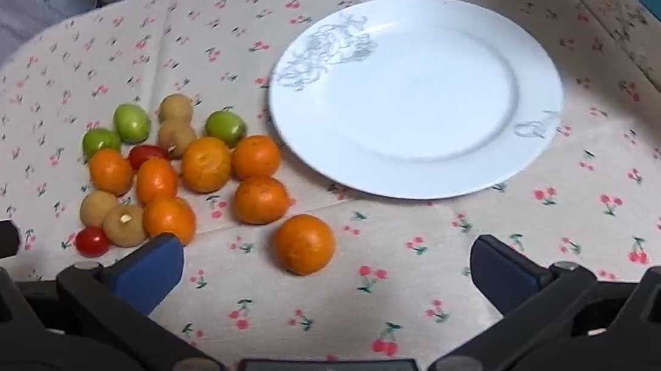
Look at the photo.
What's the as-the-crow-flies distance from the white plate at (531, 65) to the lone orange at (303, 244) in inches? No need to be exact. about 8 in
